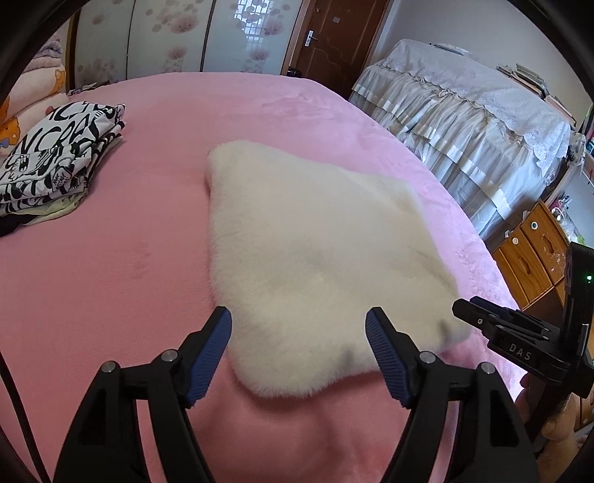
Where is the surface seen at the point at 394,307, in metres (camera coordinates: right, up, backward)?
(0.103, -0.057, -0.218)

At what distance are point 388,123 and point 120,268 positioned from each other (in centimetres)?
149.1

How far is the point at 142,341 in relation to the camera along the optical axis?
0.524 feet

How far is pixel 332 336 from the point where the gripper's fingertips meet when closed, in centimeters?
6.3

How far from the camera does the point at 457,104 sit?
0.79m

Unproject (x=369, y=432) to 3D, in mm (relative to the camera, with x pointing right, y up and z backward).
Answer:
(69, -167, -155)

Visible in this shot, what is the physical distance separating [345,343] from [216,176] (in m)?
0.25

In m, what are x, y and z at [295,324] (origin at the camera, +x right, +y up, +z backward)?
(0.000, -0.057, -0.174)

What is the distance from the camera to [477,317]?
0.561 ft

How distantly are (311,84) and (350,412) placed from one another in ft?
4.59

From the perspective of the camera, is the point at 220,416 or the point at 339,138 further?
the point at 339,138

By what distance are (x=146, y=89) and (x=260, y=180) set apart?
908mm

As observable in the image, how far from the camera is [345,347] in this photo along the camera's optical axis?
17.1 cm

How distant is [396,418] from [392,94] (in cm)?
161.3

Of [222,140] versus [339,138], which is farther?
[339,138]

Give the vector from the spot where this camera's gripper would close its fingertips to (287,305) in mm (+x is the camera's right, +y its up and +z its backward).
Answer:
(-6, -9, -54)

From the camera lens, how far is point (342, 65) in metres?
1.98

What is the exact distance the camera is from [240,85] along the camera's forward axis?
76.2 cm

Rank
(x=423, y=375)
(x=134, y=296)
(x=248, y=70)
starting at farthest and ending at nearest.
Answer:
(x=248, y=70) > (x=134, y=296) > (x=423, y=375)

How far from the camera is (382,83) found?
47.72 inches

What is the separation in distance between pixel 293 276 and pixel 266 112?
0.57 metres

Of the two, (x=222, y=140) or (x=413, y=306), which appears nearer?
(x=413, y=306)

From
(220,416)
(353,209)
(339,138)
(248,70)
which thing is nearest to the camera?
(220,416)

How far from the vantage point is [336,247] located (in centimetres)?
23.9

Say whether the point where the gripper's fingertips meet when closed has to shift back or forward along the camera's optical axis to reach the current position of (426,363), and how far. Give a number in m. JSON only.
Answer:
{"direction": "back", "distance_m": 0.064}

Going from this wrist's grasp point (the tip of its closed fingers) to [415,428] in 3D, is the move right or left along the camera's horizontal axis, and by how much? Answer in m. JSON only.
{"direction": "right", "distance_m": 0.033}

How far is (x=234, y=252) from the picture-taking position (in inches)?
8.23
